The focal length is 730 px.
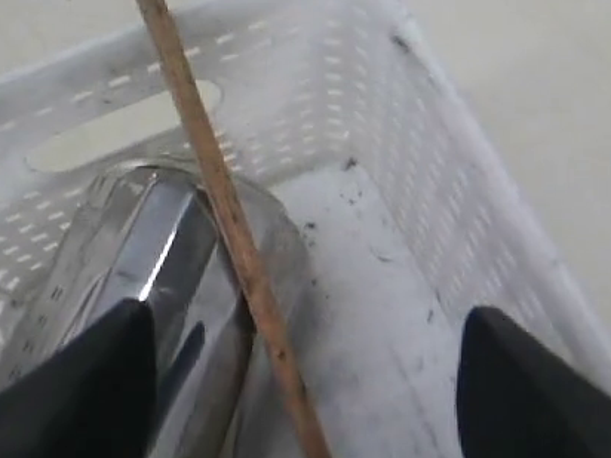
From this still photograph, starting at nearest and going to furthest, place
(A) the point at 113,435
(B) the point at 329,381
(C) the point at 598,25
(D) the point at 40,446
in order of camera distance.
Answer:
(D) the point at 40,446
(A) the point at 113,435
(B) the point at 329,381
(C) the point at 598,25

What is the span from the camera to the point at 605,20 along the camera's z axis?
0.860 feet

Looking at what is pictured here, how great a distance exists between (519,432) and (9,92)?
0.13 meters

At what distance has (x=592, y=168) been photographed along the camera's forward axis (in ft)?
0.80

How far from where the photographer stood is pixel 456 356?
22.2 cm

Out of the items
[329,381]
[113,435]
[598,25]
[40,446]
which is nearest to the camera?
[40,446]

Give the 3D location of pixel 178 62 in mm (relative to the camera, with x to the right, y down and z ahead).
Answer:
(-30, -39, 169)

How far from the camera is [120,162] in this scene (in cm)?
18.8

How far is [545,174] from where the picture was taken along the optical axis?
24.4cm

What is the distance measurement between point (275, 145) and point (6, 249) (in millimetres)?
86

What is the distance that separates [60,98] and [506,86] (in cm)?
15.5

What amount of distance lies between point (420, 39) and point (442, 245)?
5.9 centimetres

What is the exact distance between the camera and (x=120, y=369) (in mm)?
100

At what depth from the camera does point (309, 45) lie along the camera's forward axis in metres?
0.19

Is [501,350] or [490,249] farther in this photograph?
[490,249]

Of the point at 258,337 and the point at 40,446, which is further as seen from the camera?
the point at 258,337

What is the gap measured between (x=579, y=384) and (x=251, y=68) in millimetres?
126

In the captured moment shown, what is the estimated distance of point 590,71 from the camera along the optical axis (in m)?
0.26

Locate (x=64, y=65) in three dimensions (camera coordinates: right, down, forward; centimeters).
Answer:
(-5.6, -3.8, 16.8)

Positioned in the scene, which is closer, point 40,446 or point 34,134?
point 40,446

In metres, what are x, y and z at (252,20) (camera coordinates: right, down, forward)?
(-0.013, -0.052, 0.177)

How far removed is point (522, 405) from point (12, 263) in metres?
0.17

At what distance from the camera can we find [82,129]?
0.865ft
